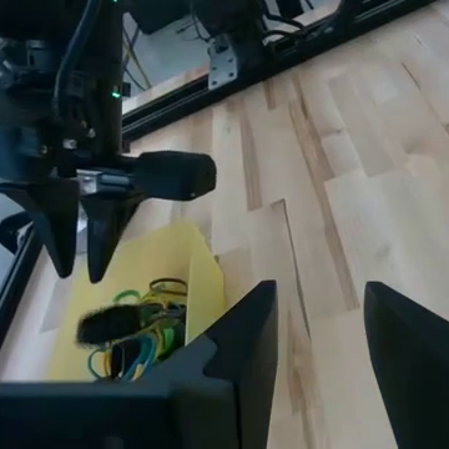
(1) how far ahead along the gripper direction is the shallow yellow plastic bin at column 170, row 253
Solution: 25 cm
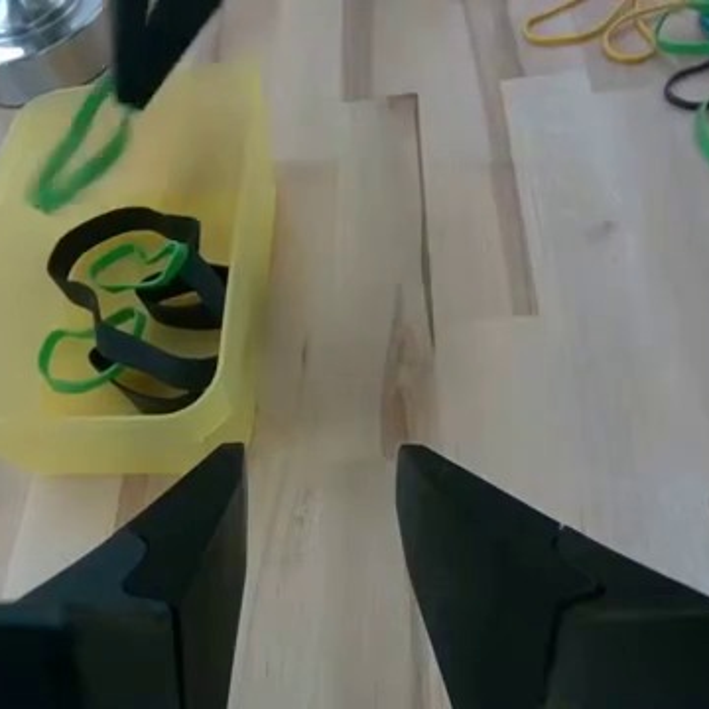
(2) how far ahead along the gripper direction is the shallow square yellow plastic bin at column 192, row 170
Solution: 26 cm
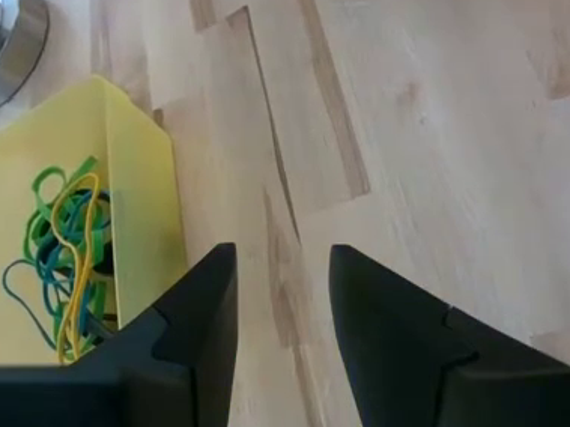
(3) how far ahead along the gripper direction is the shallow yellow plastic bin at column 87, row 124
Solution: 22 cm
